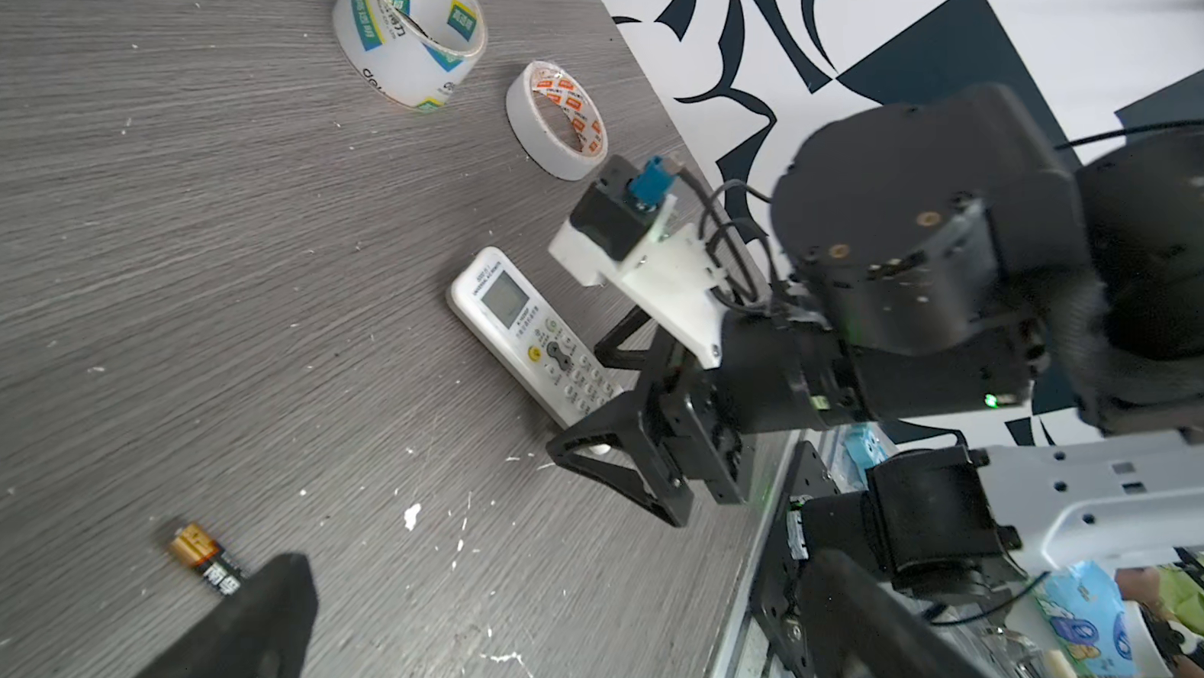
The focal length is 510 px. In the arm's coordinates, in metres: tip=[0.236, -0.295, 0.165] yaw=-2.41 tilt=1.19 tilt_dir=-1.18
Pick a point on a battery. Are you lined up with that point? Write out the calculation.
Battery: pixel (194, 547)
Going straight down, the gripper lands at: (289, 632)
Error right in the image ≈ -0.039 m
Error up in the image ≈ 0.022 m
Image right, in the arm's axes = (cos(yaw), sin(yaw)) = (cos(-2.41), sin(-2.41)) = (-0.744, -0.668)
Image up, in the arm's axes = (-sin(yaw), cos(yaw)) = (0.668, -0.744)
Move = error right × image right + error up × image up = -0.039 × (-0.744, -0.668) + 0.022 × (0.668, -0.744) = (0.044, 0.010) m
Goal = tip + move = (0.236, -0.295) + (0.044, 0.010) = (0.280, -0.285) m
Distance to move = √(0.044² + 0.010²) = 0.045 m
Lined up (within 0.02 m)? 0.045 ≥ 0.02, so no
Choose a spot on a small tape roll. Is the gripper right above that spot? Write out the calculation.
Small tape roll: pixel (561, 162)
Going straight down, the gripper lands at: (289, 632)
Error right in the image ≈ 0.119 m
Error up in the image ≈ 0.295 m
Image right, in the arm's axes = (cos(yaw), sin(yaw)) = (cos(-2.41), sin(-2.41)) = (-0.744, -0.668)
Image up, in the arm's axes = (-sin(yaw), cos(yaw)) = (0.668, -0.744)
Move = error right × image right + error up × image up = 0.119 × (-0.744, -0.668) + 0.295 × (0.668, -0.744) = (0.109, -0.299) m
Goal = tip + move = (0.236, -0.295) + (0.109, -0.299) = (0.345, -0.594) m
Distance to move = √(0.109² + (-0.299)²) = 0.318 m
Lined up (within 0.02 m)? 0.318 ≥ 0.02, so no
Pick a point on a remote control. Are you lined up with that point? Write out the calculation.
Remote control: pixel (505, 311)
Going straight down, the gripper lands at: (289, 632)
Error right in the image ≈ 0.073 m
Error up in the image ≈ 0.147 m
Image right, in the arm's axes = (cos(yaw), sin(yaw)) = (cos(-2.41), sin(-2.41)) = (-0.744, -0.668)
Image up, in the arm's axes = (-sin(yaw), cos(yaw)) = (0.668, -0.744)
Move = error right × image right + error up × image up = 0.073 × (-0.744, -0.668) + 0.147 × (0.668, -0.744) = (0.044, -0.158) m
Goal = tip + move = (0.236, -0.295) + (0.044, -0.158) = (0.280, -0.453) m
Distance to move = √(0.044² + (-0.158)²) = 0.164 m
Lined up (within 0.02 m)? 0.164 ≥ 0.02, so no
